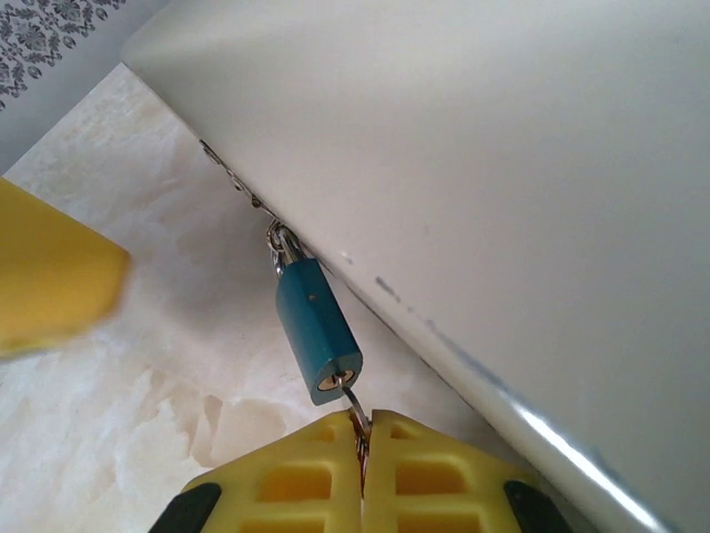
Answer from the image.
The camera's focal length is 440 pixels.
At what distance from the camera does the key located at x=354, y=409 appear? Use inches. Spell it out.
Four inches

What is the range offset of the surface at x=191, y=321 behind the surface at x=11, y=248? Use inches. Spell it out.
Four inches

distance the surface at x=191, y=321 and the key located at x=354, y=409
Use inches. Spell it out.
Five inches

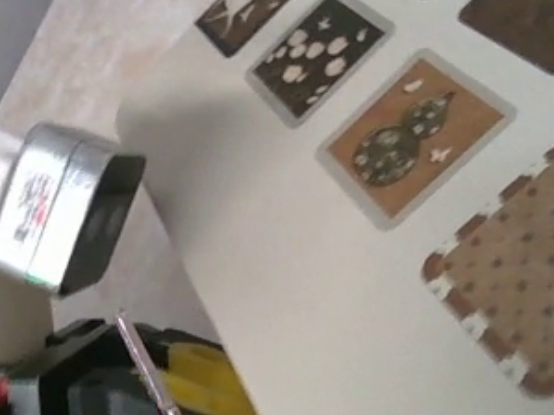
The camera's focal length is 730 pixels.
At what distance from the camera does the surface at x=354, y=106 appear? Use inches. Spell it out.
Eight inches

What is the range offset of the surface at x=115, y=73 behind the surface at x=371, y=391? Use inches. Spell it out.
Fourteen inches

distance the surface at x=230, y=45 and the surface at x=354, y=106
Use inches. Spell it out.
Three inches

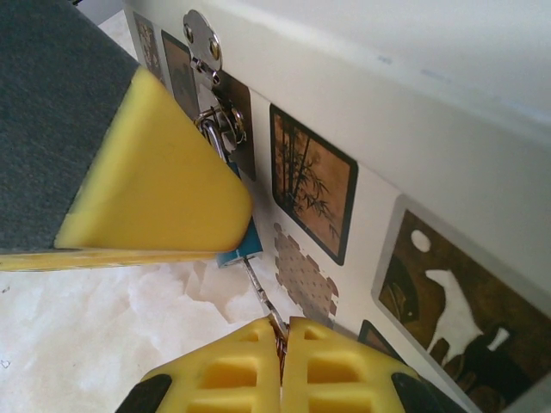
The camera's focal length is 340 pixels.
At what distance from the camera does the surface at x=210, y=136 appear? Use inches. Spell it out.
Four inches

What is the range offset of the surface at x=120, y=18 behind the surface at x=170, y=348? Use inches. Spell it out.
Fifteen inches

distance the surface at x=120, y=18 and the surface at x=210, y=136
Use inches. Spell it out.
Twenty-three inches

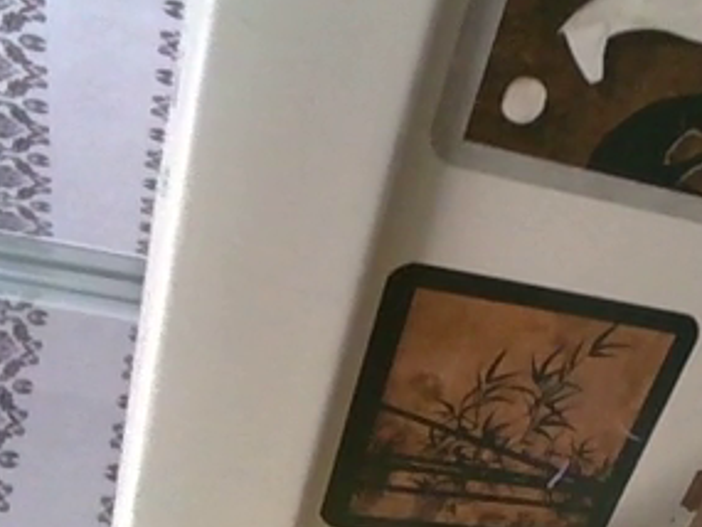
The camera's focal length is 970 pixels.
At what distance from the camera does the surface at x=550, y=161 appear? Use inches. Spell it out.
Three inches

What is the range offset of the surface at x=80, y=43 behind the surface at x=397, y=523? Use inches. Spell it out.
Twenty-one inches

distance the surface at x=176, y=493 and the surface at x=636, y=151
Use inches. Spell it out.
Two inches

